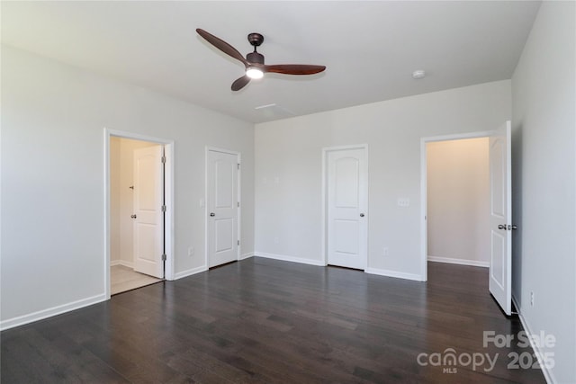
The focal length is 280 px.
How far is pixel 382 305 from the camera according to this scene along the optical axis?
3.18 m

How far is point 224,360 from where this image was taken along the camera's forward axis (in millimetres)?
2164

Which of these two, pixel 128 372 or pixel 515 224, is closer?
pixel 128 372

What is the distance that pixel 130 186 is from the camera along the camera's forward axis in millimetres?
4832

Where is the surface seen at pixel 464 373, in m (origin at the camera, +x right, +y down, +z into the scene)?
(1.27, 1.30, 1.99)

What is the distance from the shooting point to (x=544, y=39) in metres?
2.09

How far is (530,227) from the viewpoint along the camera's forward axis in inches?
97.7

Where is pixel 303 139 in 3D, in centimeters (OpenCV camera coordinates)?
(29, -96, 515)

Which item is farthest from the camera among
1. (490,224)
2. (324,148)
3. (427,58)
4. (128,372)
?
(324,148)

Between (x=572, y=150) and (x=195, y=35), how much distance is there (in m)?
2.85

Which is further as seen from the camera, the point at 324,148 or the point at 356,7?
the point at 324,148

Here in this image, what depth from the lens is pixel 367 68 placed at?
10.4 feet

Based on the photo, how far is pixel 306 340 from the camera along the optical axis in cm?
244

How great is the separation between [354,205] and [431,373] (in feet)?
9.56

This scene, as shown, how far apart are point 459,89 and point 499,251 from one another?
7.16 ft

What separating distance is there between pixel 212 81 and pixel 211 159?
156 centimetres

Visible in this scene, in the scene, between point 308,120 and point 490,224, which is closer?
point 490,224

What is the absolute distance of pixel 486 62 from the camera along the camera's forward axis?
3.02 m

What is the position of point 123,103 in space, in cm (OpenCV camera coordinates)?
(-209, -112, 355)

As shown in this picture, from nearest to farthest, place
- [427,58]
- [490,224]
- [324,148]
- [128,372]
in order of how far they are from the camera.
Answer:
[128,372], [427,58], [490,224], [324,148]

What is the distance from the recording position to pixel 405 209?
4.19 metres

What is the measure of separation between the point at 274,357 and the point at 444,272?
3498 millimetres

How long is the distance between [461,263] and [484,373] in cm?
346
